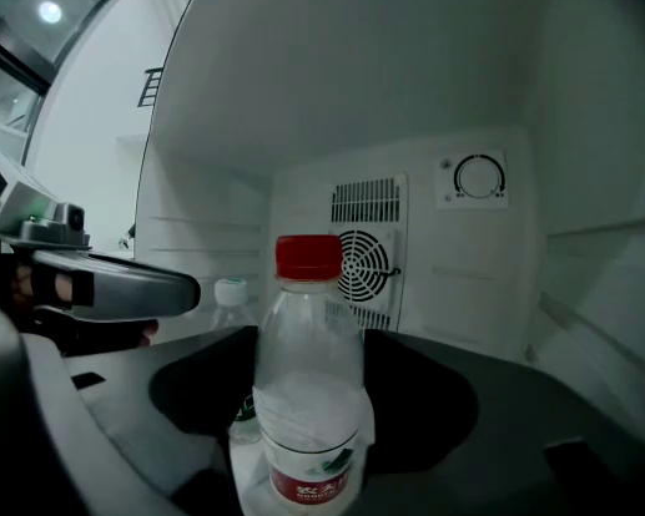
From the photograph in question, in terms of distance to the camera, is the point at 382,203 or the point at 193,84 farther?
the point at 382,203

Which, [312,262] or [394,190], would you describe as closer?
[312,262]

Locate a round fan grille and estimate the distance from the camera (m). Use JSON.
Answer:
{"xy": [363, 261], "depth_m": 0.196}

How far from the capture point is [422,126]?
0.455 ft

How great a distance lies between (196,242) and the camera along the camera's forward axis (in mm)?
222

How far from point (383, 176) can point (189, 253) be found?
0.258 m

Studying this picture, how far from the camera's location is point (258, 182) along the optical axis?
0.926 ft

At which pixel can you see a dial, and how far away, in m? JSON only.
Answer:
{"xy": [478, 178], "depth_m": 0.131}

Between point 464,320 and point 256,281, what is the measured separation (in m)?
0.286

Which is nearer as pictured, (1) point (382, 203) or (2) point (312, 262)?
(2) point (312, 262)

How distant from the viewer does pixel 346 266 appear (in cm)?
20.8

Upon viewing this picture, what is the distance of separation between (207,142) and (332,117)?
0.151 m

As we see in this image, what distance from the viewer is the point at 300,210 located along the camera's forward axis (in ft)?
0.880

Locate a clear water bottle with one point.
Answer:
(310, 385)

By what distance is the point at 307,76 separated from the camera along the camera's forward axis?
9.6 cm

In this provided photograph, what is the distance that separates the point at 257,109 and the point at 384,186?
146mm

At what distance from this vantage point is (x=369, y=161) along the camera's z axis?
0.195 metres

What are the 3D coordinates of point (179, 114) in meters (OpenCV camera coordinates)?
(-0.135, -0.134, 0.120)

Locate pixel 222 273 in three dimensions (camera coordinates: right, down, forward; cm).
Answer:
(-14.7, 2.5, 25.9)

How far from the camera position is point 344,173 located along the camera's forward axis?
218 millimetres
